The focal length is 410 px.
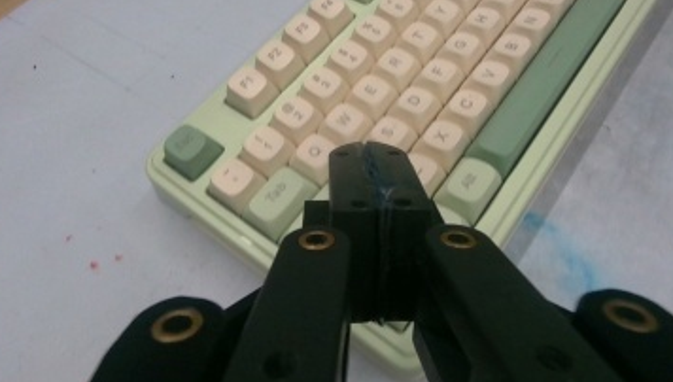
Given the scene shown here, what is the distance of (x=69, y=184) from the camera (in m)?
0.22

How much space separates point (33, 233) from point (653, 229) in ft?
0.93

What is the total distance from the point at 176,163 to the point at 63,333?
9.1cm

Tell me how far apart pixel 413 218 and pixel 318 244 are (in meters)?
0.02

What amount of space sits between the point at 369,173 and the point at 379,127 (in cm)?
6.9

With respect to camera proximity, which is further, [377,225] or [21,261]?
[21,261]

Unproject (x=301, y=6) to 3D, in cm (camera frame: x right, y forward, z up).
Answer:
(-2.2, 26.3, 11.7)

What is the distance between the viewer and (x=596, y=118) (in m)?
0.19

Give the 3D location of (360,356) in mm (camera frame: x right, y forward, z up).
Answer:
(9, 153, -63)

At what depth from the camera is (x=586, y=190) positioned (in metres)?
0.17

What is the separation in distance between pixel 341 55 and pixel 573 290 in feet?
0.44

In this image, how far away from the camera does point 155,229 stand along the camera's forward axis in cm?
19.5

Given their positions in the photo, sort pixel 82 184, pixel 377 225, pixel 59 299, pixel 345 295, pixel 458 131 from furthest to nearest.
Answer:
1. pixel 82 184
2. pixel 59 299
3. pixel 458 131
4. pixel 377 225
5. pixel 345 295

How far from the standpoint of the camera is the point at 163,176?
0.17 m

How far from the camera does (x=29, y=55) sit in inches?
11.08

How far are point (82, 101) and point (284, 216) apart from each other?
7.00 inches

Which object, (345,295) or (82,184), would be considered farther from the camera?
(82,184)

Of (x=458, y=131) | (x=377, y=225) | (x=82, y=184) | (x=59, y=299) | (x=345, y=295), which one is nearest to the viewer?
(x=345, y=295)

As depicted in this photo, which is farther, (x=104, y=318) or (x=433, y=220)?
(x=104, y=318)

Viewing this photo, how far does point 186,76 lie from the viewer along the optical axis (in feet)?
0.81

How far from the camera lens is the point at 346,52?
0.605 ft

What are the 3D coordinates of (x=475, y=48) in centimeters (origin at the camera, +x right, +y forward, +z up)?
(6.1, 18.0, 6.3)

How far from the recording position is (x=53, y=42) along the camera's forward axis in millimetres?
285
